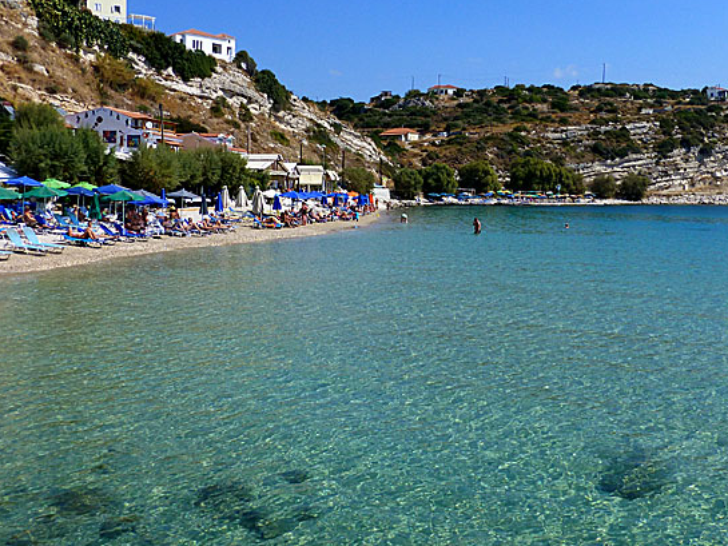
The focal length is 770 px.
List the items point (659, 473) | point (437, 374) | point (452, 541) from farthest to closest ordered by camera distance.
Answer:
point (437, 374) > point (659, 473) > point (452, 541)

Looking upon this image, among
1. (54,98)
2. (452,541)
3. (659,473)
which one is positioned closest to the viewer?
(452,541)

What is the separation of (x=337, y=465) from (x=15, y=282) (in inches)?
575

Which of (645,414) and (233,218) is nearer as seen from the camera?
(645,414)

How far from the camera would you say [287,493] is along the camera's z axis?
718 centimetres

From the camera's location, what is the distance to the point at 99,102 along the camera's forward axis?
69634 mm

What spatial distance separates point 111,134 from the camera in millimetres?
53719

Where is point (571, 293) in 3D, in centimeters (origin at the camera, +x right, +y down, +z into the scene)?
(556, 53, 2050)

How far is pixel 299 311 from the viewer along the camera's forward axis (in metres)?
16.7

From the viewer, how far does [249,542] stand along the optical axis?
6.24 metres

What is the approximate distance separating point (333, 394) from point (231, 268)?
15.1m

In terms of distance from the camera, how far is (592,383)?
10943 mm

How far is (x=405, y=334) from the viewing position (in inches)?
569

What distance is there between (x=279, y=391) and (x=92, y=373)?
281 centimetres

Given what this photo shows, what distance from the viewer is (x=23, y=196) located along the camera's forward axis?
105ft

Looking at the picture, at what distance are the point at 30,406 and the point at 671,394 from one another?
27.0 feet

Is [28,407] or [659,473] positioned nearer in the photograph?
[659,473]

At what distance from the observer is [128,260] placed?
2613 cm

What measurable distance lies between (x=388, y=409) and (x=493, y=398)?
4.88 ft

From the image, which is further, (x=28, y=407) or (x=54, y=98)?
(x=54, y=98)

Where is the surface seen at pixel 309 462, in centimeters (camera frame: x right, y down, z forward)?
(-55, 191, 790)

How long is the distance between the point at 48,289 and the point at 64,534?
1359 centimetres

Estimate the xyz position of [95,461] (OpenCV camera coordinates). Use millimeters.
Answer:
(-2642, 1849, 7791)
